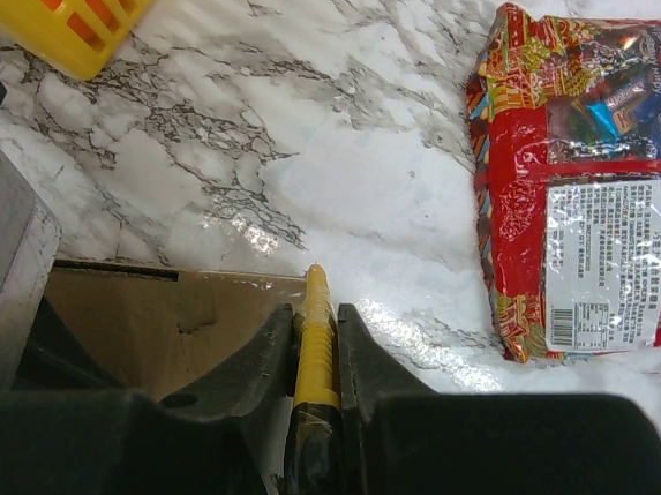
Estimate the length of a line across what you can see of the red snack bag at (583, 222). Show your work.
Real size ≈ 19.6 cm
Edges: (583, 20), (583, 354)
Apparent size = 354 − 20 = 334 px
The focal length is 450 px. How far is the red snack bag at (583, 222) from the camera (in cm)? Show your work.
Depth = focal length × real size ÷ apparent size = 450 × 19.6 ÷ 334 = 26.4 cm
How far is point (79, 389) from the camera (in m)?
0.165
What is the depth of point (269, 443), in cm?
8.2
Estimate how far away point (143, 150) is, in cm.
27.2
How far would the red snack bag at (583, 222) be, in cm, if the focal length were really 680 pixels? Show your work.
Depth = focal length × real size ÷ apparent size = 680 × 19.6 ÷ 334 = 39.9 cm
